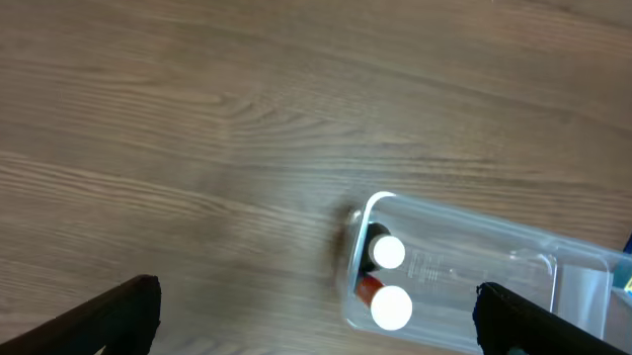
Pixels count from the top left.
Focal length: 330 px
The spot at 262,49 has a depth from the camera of forty-two centimetres.
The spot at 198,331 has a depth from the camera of thirty-seven centimetres.
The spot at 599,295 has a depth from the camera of forty-five centimetres.
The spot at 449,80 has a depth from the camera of forty-five centimetres.
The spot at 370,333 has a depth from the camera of forty centimetres.
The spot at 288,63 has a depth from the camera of forty-two centimetres.
